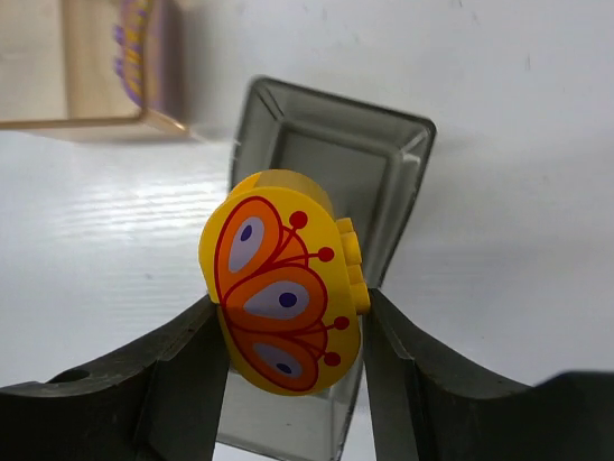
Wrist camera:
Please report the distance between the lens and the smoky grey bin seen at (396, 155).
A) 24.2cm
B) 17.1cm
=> A
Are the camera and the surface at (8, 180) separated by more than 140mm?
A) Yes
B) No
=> A
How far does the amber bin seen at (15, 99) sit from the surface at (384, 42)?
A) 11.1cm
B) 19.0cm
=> B
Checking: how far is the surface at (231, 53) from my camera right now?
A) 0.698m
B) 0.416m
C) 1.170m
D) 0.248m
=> D
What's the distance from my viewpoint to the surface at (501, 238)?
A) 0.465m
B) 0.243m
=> B
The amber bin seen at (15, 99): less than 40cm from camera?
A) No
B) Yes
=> B
